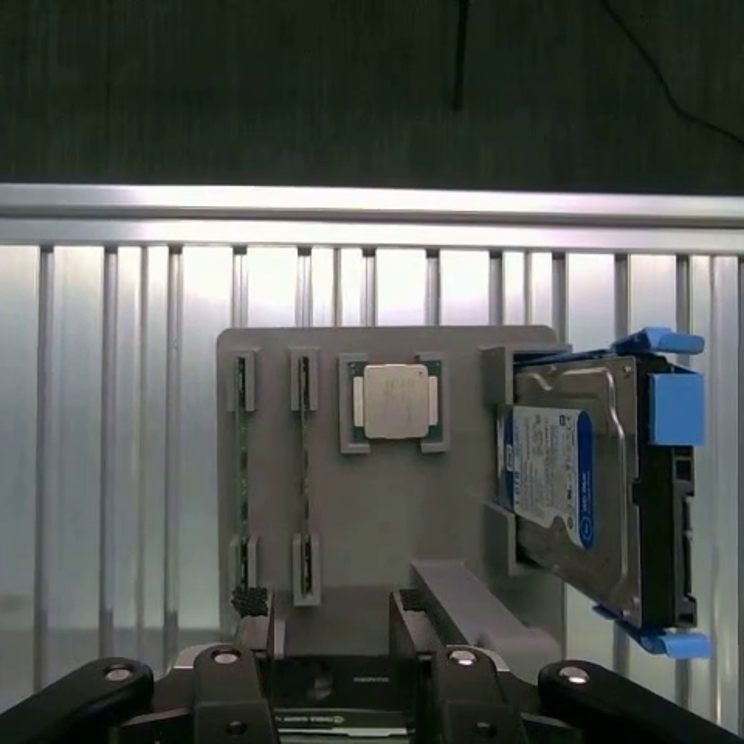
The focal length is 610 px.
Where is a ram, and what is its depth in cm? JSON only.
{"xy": [304, 467], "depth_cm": 36.3}
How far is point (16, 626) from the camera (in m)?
0.370
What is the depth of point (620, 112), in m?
1.261
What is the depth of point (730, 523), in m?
0.382
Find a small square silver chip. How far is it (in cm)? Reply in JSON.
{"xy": [392, 403], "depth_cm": 35.6}
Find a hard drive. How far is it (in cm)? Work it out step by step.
Pixel: (575, 473)
Endpoints: (595, 359), (597, 603)
Size in pixels = sqrt((597 - 595)^2 + (603 - 359)^2) = 244 px
Physical size: about 10.1 cm
Distance from the camera = focal length * physical size / size in pixels = 610 * 10.1 / 244 = 25.2 cm
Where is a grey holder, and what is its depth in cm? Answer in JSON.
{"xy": [389, 513], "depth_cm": 36.7}
